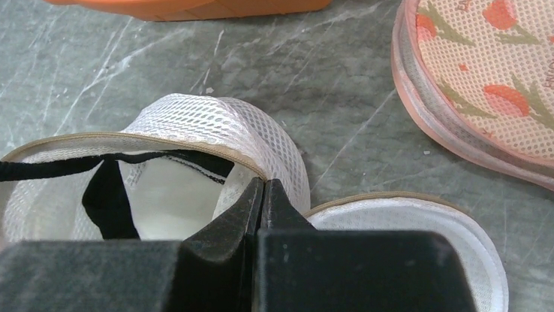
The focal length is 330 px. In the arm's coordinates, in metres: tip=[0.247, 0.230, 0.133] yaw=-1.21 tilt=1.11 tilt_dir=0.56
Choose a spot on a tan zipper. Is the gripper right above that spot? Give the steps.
Tan zipper: pixel (228, 153)
Going straight down, the gripper lands at: (331, 196)
Error right in the picture ≈ -0.021 m
Error up in the picture ≈ 0.016 m
Picture right, in the arm's axes = (cos(yaw), sin(yaw)) = (cos(-1.21), sin(-1.21)) = (0.353, -0.936)
Picture up, in the arm's axes = (-sin(yaw), cos(yaw)) = (0.936, 0.353)
Move = error right · picture right + error up · picture up = -0.021 · (0.353, -0.936) + 0.016 · (0.936, 0.353) = (0.008, 0.025) m
Target = tip + move = (0.247, 0.230) + (0.008, 0.025) = (0.255, 0.255) m
Length of the move = √(0.008² + 0.025²) = 0.026 m
Lined up (within 0.02 m)? 0.026 ≥ 0.02, so no
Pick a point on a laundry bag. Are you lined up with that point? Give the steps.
Laundry bag: pixel (492, 48)
Going straight down, the gripper lands at: (331, 196)
Error right in the picture ≈ 0.118 m
Error up in the picture ≈ 0.095 m
Picture right, in the arm's axes = (cos(yaw), sin(yaw)) = (cos(-1.21), sin(-1.21)) = (0.353, -0.936)
Picture up, in the arm's axes = (-sin(yaw), cos(yaw)) = (0.936, 0.353)
Move = error right · picture right + error up · picture up = 0.118 · (0.353, -0.936) + 0.095 · (0.936, 0.353) = (0.131, -0.077) m
Target = tip + move = (0.247, 0.230) + (0.131, -0.077) = (0.378, 0.153) m
Length of the move = √(0.131² + (-0.077)²) = 0.152 m
Lined up (within 0.02 m)? 0.152 ≥ 0.02, so no
